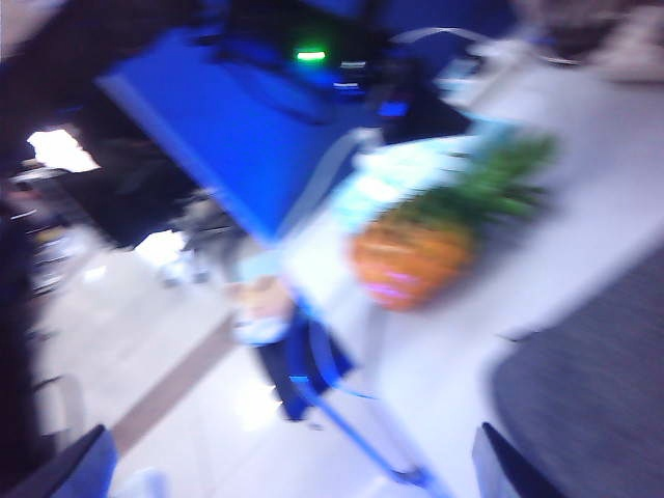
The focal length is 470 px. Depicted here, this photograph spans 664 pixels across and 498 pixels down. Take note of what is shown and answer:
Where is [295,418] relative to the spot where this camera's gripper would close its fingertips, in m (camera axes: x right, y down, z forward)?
(-0.081, 0.322, 0.896)

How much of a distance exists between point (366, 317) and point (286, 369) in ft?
1.901

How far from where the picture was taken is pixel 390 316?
495 millimetres

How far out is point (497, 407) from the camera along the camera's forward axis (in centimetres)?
32.8

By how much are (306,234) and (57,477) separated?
66.9cm

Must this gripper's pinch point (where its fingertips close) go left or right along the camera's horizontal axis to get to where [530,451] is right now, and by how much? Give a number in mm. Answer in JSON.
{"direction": "right", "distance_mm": 129}

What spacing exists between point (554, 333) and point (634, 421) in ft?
0.263

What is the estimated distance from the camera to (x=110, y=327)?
291.2 centimetres

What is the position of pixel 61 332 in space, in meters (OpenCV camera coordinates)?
(-1.833, 0.565, 3.148)

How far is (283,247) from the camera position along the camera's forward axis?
0.758m

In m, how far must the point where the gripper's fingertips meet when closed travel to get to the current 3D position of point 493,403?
0.276

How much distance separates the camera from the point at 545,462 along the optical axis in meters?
0.286

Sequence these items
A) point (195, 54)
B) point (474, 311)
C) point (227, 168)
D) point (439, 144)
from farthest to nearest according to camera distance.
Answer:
1. point (227, 168)
2. point (195, 54)
3. point (439, 144)
4. point (474, 311)

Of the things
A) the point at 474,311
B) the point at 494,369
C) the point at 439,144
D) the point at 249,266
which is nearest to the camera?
the point at 494,369

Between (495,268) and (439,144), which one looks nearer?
(495,268)

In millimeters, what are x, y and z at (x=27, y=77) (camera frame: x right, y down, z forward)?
(-201, -110, 305)

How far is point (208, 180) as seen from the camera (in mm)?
693

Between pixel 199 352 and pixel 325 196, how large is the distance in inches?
72.68

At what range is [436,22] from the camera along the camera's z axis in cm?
74.5

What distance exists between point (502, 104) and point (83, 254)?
11.009ft

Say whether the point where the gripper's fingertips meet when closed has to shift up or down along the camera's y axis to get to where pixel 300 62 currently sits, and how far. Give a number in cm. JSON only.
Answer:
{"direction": "up", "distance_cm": 16.7}

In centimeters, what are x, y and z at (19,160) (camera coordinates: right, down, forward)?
(-22.6, -6.2, 33.5)

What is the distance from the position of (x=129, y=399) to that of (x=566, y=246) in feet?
8.102

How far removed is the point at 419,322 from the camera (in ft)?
1.517

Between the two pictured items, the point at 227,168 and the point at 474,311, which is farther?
the point at 227,168

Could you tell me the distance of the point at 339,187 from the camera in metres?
0.776

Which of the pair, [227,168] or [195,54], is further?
[227,168]
